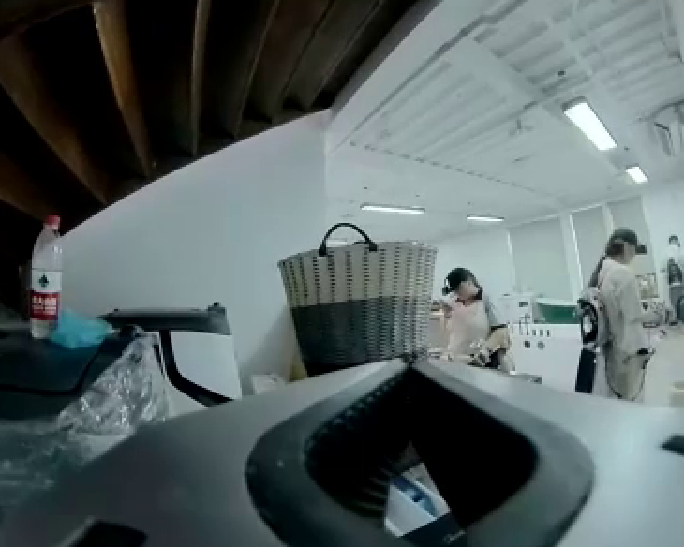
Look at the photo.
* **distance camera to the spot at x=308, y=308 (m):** 0.75
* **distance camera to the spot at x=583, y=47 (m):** 1.09
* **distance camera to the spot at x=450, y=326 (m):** 2.18
